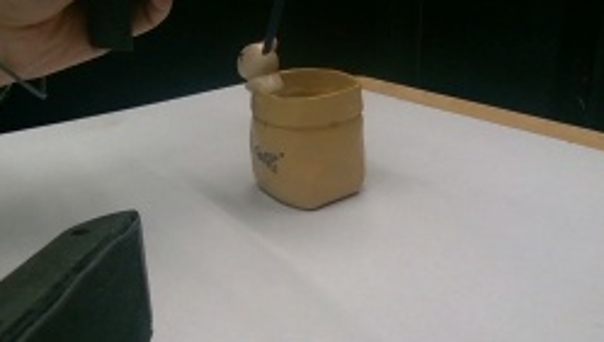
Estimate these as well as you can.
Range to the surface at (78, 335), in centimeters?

About 7 centimeters.

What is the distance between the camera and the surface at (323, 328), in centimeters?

About 24 centimeters.

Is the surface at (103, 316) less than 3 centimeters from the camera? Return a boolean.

False

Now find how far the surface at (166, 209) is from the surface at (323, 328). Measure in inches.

About 7 inches.

